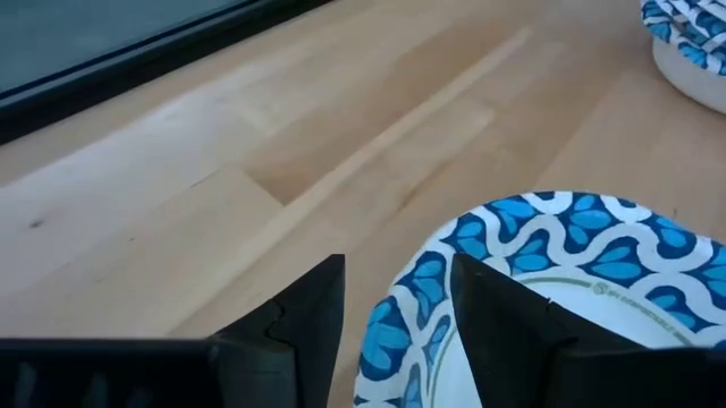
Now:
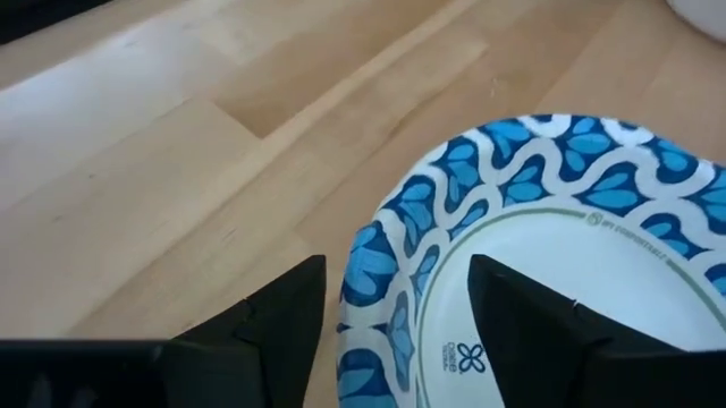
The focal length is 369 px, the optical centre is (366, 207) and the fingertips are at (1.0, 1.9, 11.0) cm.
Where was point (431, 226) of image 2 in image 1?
[442, 298]
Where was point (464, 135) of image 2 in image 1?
[472, 212]
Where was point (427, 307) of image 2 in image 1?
[437, 378]
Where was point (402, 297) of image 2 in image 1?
[414, 369]
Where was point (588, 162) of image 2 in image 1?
[590, 236]
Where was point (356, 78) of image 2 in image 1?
[371, 149]
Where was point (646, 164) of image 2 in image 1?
[646, 240]
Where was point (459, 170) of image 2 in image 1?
[468, 246]
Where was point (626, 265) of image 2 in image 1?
[634, 335]
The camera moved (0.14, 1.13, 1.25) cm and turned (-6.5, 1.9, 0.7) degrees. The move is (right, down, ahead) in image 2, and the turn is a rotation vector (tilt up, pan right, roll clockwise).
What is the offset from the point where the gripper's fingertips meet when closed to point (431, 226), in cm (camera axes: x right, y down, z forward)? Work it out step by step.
Same point in image 1: (442, 298)
Lens distortion: small
With the camera's turn undone = (442, 298) rotated by (6.5, -1.9, -0.7) degrees = (429, 253)
Disparity in y = 253 - 226 = 27 px
Pixels from centre = 253 - 207 = 46 px
Depth = (focal length × move down - pixels from centre × move ahead) / disparity = (369 × 1.13 - 46 × 1.25) / 27 = (416.97 - 57.5) / 27 = 359.47 / 27 = 13.3 cm
Right of the camera = (x - centre x) × depth / focal length = (431 - 366) × 13.3 / 369 = 2.3 cm
Down from the camera = (y - centre y) × depth / focal length = (226 - 207) × 13.3 / 369 = 0.7 cm
From the fingertips = (right, down, depth) - fingertips = (2.3, 0.7, 13.3) - (1.0, 1.9, 11.0) = (1.3, -1.2, 2.3) cm
Is that point where the fingertips would close? no
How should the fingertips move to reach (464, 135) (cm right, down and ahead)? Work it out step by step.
Same point in image 1: (472, 212)
Lens distortion: small
With the camera's turn undone = (472, 212) rotated by (6.5, -1.9, -0.7) degrees = (459, 169)
Disparity in y = 169 - 135 = 34 px
Pixels from centre = 169 - 207 = -38 px
Depth = (focal length × move down - pixels from centre × move ahead) / disparity = (369 × 1.13 - (-38) × 1.25) / 34 = (416.97 - (-47.5)) / 34 = 464.47 / 34 = 13.7 cm
Right of the camera = (x - centre x) × depth / focal length = (464 - 366) × 13.7 / 369 = 3.6 cm
Down from the camera = (y - centre y) × depth / focal length = (135 - 207) × 13.7 / 369 = -2.7 cm
From the fingertips = (right, down, depth) - fingertips = (3.6, -2.7, 13.7) - (1.0, 1.9, 11.0) = (2.6, -4.6, 2.7) cm
Is that point where the fingertips would close? no
